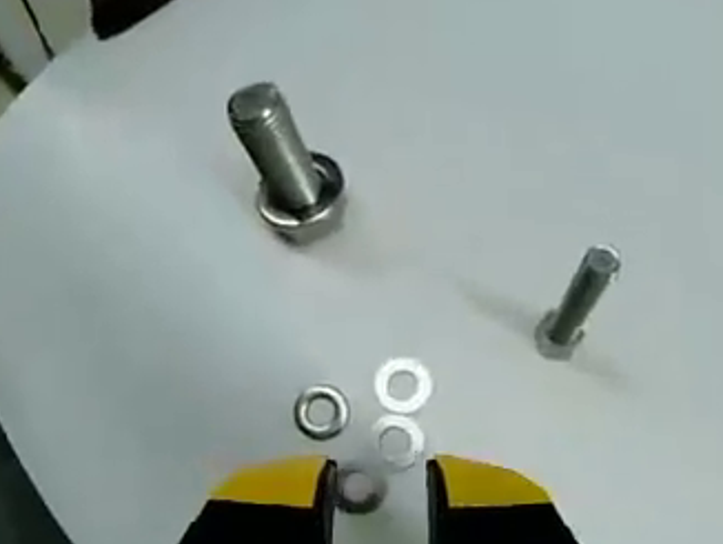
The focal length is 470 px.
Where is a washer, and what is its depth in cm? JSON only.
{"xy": [402, 365], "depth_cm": 16.1}
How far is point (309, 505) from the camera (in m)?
0.083
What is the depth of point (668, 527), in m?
0.114
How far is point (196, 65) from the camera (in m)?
0.273
